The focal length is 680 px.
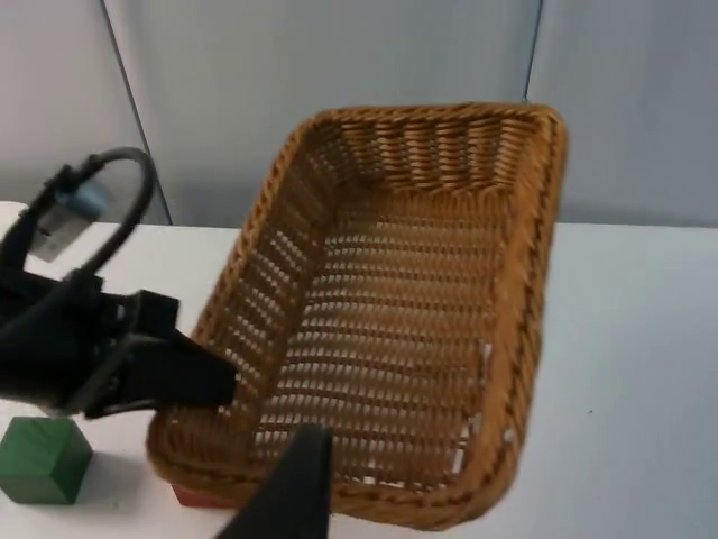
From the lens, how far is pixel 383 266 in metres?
0.492

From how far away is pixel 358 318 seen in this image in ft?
1.522

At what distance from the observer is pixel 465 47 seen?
0.654 metres

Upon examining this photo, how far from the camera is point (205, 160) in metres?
0.779

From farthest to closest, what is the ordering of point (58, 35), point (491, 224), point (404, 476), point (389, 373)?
point (58, 35)
point (491, 224)
point (389, 373)
point (404, 476)

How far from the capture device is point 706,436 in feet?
1.885

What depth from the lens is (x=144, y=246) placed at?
2.451 feet

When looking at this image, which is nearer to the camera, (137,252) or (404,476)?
(404,476)

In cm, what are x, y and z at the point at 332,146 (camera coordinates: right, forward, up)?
(-1.9, 51.7, 10.8)

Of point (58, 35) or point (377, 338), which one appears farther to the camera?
point (58, 35)

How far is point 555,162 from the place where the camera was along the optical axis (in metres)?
0.415

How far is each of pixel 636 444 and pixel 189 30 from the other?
1.820ft

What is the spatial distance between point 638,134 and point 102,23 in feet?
1.790

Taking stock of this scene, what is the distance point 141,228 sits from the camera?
0.767m

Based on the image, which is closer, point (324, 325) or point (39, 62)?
point (324, 325)

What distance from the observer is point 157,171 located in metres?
0.799

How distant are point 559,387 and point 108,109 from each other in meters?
0.545

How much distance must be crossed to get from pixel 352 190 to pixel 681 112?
368 millimetres

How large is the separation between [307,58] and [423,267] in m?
0.303

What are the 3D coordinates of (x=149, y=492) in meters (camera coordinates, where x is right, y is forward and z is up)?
(-0.166, 0.548, -0.162)

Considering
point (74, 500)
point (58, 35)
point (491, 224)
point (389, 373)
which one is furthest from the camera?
point (58, 35)

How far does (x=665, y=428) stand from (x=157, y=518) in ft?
1.380

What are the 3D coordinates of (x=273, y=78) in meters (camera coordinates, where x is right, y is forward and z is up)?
(-0.086, 0.696, 0.214)
